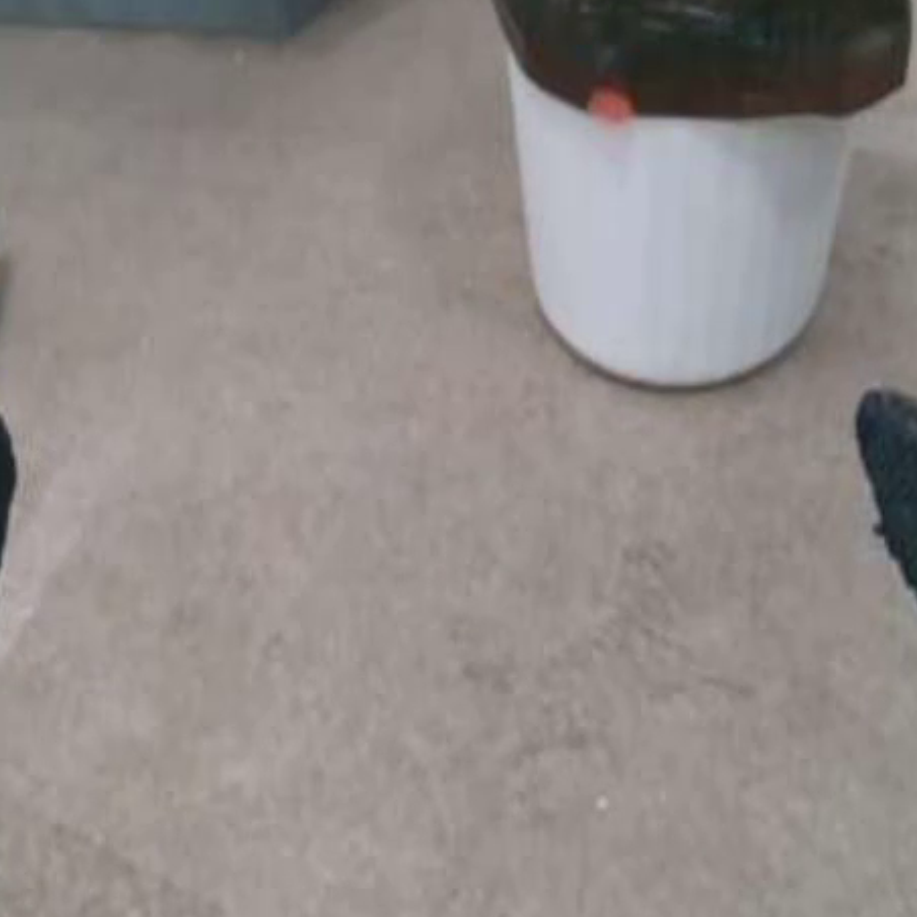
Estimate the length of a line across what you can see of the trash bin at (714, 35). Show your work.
Actual size ≈ 22.0 cm
Edge pixels: (495, 3), (907, 64)
Size in the image = √((907 - 495)² + (64 - 3)²) = 416 px
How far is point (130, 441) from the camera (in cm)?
70.5
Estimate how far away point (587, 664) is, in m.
0.543
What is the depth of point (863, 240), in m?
0.727
